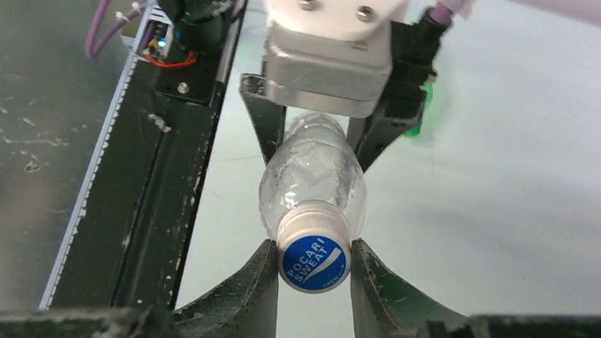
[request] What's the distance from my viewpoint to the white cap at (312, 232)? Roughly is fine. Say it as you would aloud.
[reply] five inches
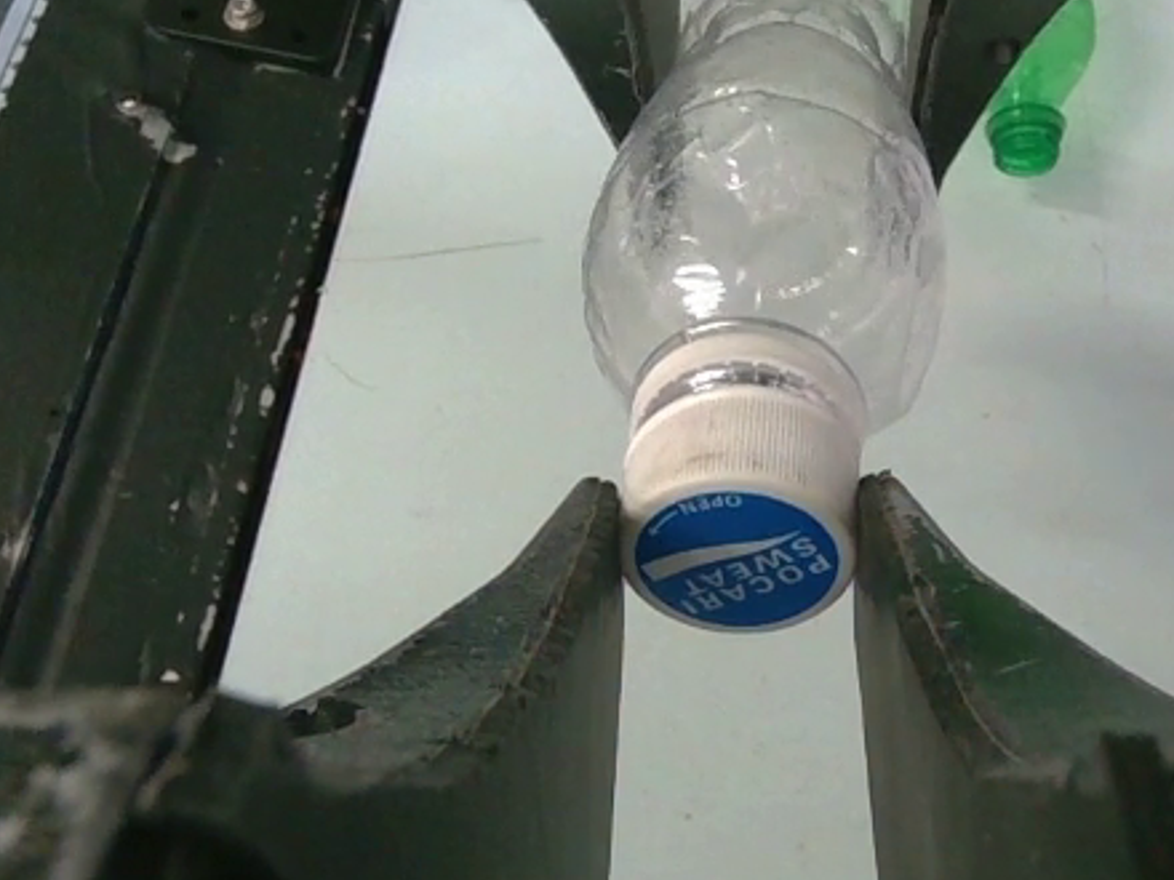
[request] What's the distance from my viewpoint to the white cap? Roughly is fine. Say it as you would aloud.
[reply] five inches
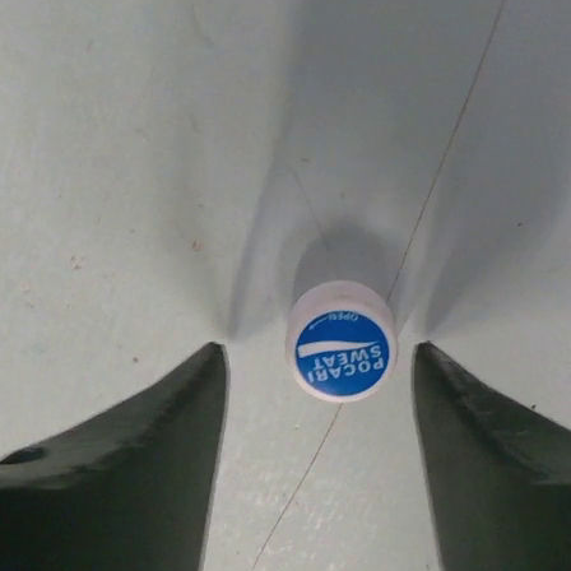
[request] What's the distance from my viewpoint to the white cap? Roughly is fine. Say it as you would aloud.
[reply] five inches
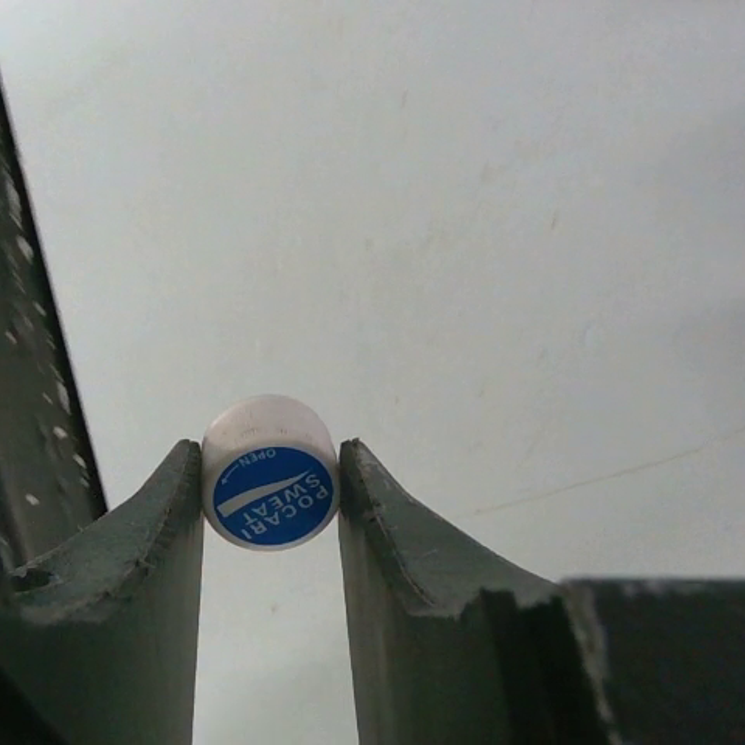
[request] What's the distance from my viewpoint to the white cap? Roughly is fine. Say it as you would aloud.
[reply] five inches
